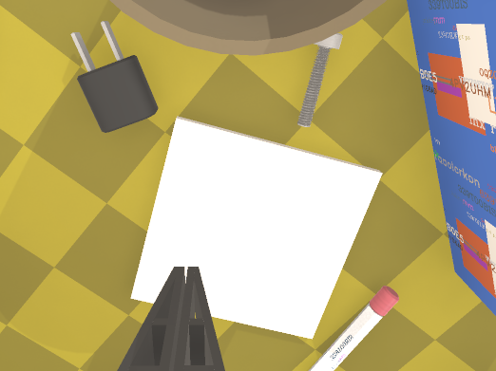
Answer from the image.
(1) What about the charger at (115, 87), within 60 mm of the jaw tips?
A: Yes
B: No
Solution: B
(2) How far must the jaws travel forward to reach the level of the bolt at (317, 78)?
A: 36 mm
B: 74 mm
Solution: B
(3) whats the distance to the tile at (254, 225) from the gripper fingers
A: 41 mm
B: 83 mm
Solution: B
(4) Forward gap along the tool axis between gripper tips and the spot at (55, 331)?
A: 76 mm
B: 36 mm
C: 161 mm
D: 340 mm
Solution: A
(5) How far to the left or right of where the gripper is pointing is the bolt at (317, 78)?
A: 49 mm right
B: 49 mm left
Solution: A
